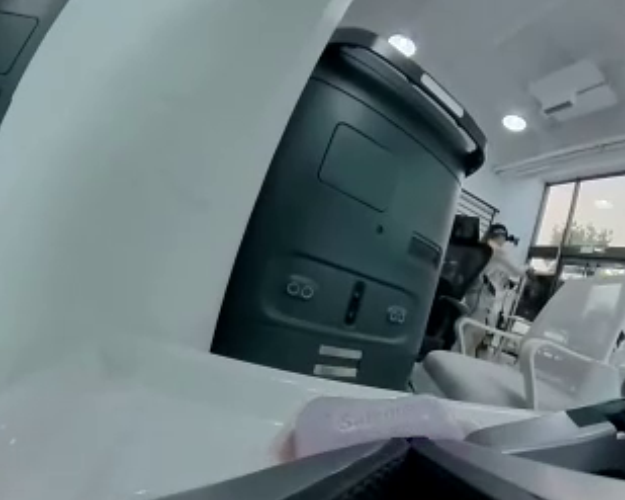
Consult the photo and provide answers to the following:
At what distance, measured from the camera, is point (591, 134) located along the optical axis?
158.33 inches

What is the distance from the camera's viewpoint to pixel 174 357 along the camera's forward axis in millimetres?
211

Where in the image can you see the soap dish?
(365, 418)

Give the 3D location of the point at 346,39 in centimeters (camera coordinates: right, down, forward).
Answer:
(4.2, -38.2, 51.0)

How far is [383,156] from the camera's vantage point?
1.947 feet

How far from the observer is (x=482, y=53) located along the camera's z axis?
4.301 metres

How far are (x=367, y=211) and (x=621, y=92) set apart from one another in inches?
236.68

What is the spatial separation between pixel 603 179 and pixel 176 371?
7295mm

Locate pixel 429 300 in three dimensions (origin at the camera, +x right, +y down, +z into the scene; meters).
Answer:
(0.281, 0.122, 0.696)

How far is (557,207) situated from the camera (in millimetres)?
5253

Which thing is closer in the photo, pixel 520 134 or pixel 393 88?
pixel 393 88

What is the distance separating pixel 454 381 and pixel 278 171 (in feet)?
2.167

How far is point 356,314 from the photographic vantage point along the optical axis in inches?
23.33

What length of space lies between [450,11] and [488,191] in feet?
12.574

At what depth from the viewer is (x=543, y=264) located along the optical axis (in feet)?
17.189

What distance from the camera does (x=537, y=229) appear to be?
5659mm

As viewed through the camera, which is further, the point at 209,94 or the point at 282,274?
the point at 282,274

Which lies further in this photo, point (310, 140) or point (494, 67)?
point (494, 67)
